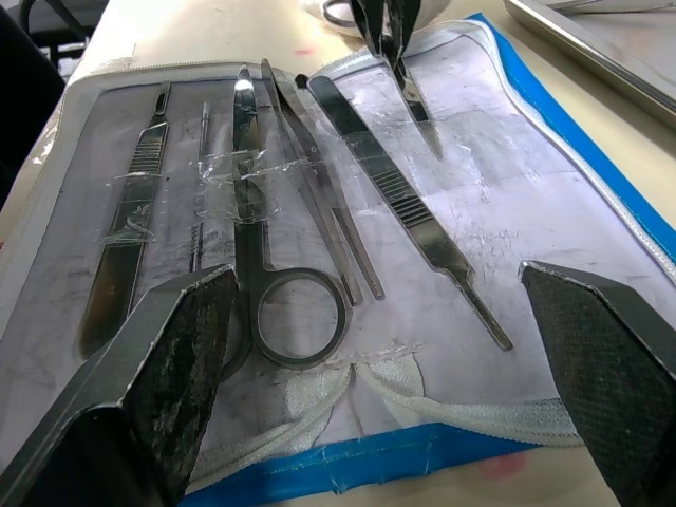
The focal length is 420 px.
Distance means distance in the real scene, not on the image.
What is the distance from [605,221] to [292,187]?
8.8 cm

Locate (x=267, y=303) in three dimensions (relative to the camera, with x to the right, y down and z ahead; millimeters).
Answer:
(-17, 13, 102)

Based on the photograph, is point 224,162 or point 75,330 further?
point 224,162

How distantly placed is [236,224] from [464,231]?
6.4cm

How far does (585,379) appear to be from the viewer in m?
0.074

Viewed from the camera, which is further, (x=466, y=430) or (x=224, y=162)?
(x=224, y=162)

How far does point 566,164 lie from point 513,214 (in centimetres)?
2.9

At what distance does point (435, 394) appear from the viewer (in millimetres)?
87

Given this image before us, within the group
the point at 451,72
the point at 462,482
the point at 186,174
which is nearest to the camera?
the point at 462,482

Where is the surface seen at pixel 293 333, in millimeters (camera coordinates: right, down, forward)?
(-10, 19, 98)

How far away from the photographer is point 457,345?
9.4cm

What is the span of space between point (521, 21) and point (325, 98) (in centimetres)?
12.5

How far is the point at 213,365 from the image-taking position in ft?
0.293

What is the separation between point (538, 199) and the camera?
0.389 feet

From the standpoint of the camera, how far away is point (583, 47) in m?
0.178

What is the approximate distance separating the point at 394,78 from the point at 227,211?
93mm

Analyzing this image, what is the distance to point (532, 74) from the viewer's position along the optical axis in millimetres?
174

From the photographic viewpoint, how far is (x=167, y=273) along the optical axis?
4.30 inches

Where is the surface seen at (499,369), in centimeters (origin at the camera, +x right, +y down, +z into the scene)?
(3.5, 2.6, 8.9)

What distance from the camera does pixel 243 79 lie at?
0.573 ft

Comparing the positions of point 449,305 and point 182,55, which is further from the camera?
point 182,55

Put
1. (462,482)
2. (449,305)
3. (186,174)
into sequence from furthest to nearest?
(186,174)
(449,305)
(462,482)

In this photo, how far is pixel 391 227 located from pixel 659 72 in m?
0.144
